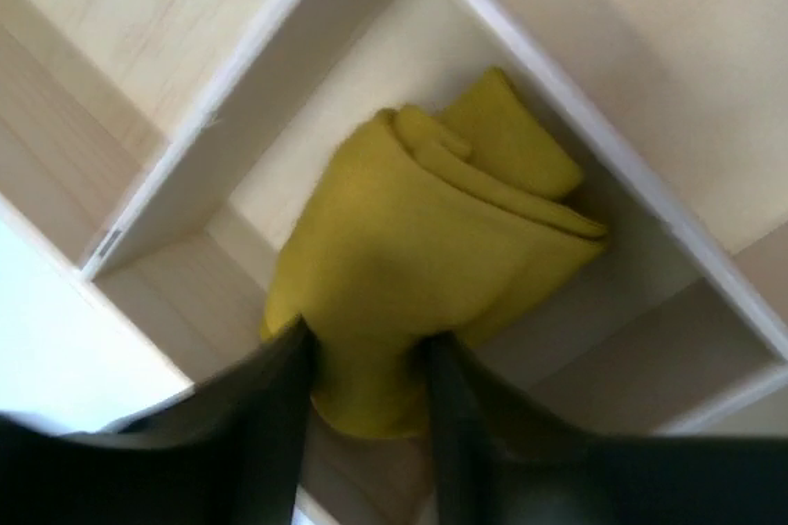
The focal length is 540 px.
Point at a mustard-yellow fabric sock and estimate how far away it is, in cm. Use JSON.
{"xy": [432, 229], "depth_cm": 11.1}
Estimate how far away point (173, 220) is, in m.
0.148
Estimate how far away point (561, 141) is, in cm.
13.1
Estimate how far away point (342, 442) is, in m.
0.149
